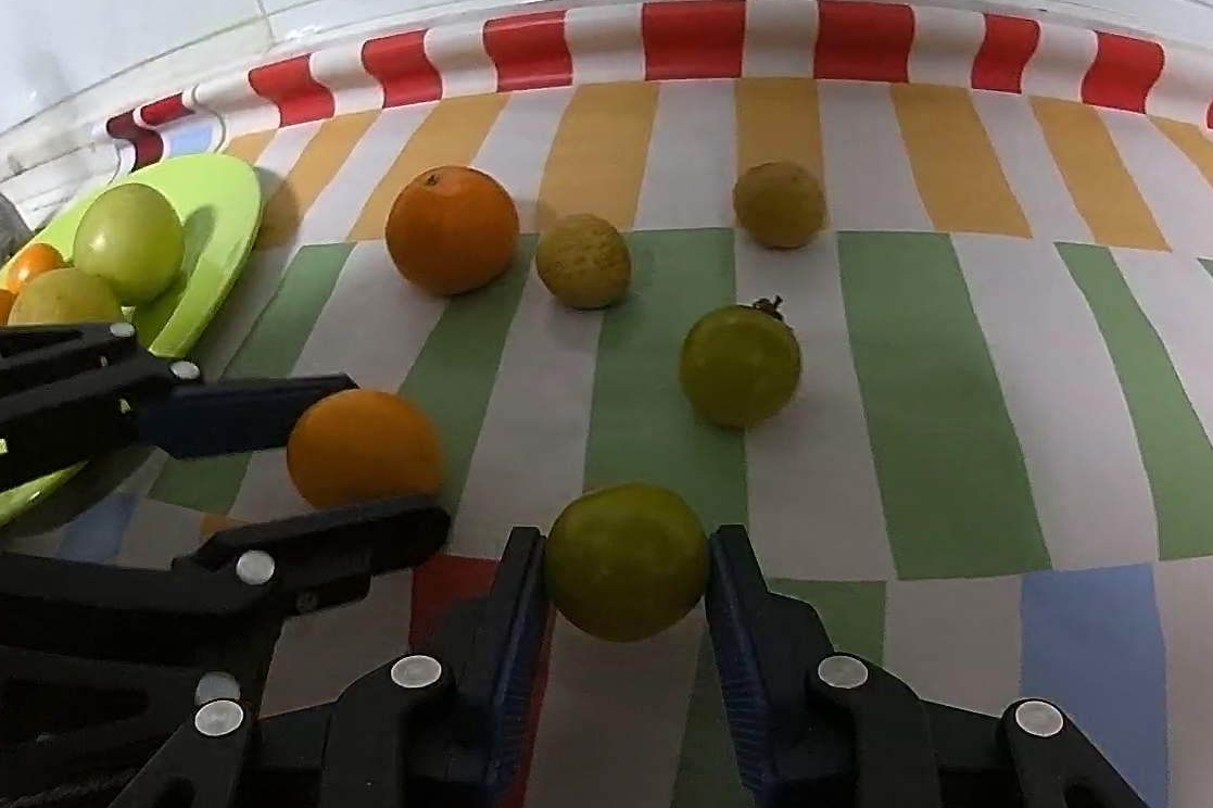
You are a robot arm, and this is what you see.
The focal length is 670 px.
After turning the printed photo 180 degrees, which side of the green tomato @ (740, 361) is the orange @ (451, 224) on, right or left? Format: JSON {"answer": "right"}
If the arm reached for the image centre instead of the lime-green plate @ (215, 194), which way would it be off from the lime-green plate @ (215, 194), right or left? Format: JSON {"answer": "right"}
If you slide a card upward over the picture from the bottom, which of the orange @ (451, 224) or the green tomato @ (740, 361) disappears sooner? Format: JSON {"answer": "the green tomato"}
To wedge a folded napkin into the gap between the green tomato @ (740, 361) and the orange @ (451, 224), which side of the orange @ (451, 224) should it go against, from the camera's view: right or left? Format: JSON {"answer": "right"}
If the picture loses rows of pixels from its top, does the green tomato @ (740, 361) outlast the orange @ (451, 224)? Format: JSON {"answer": "yes"}
